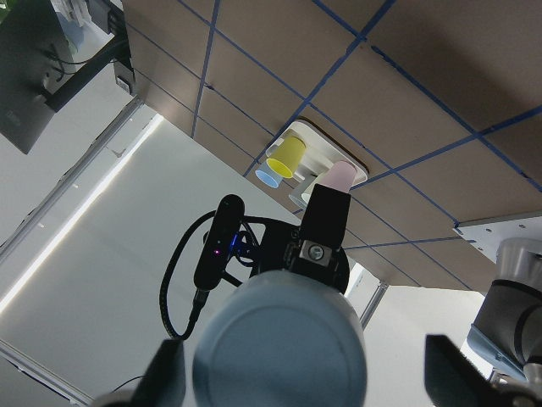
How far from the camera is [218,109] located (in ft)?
3.672

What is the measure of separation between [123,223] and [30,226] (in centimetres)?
101.7

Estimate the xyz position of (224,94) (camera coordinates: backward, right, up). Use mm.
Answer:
(-1012, -123, 280)

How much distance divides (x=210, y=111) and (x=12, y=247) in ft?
2.805

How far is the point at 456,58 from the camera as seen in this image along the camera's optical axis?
1.729 ft

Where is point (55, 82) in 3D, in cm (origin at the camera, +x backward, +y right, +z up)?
(-118.6, -65.6, 36.5)

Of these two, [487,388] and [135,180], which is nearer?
[487,388]

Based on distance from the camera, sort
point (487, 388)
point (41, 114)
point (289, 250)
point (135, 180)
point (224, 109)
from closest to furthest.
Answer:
1. point (487, 388)
2. point (289, 250)
3. point (224, 109)
4. point (41, 114)
5. point (135, 180)

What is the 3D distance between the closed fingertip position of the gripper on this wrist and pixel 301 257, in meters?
0.064

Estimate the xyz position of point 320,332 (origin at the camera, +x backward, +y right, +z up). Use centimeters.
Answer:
(-13.2, 1.6, -4.3)

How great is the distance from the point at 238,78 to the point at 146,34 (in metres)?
0.281

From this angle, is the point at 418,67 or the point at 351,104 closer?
the point at 418,67

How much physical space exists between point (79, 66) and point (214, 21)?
0.729 m

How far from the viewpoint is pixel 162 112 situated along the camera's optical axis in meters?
1.424

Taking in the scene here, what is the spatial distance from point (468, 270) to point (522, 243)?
312 mm

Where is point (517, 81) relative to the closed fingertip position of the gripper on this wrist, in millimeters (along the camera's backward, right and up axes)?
(-342, 301, 213)

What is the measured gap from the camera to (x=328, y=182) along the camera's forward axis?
35.94 inches

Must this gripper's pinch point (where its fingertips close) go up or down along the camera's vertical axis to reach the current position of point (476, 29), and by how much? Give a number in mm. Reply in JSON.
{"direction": "up", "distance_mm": 269}

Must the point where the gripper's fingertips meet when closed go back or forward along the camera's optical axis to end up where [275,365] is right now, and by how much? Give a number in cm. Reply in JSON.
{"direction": "back", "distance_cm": 2.8}

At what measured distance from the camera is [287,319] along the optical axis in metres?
0.133

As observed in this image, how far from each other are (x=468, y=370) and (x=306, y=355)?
4.9 cm

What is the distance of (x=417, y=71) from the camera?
0.585 m

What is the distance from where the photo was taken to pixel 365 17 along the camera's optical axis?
0.556 metres

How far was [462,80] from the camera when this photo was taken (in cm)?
55.1

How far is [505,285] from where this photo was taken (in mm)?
746

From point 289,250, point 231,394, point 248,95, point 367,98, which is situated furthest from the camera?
point 248,95
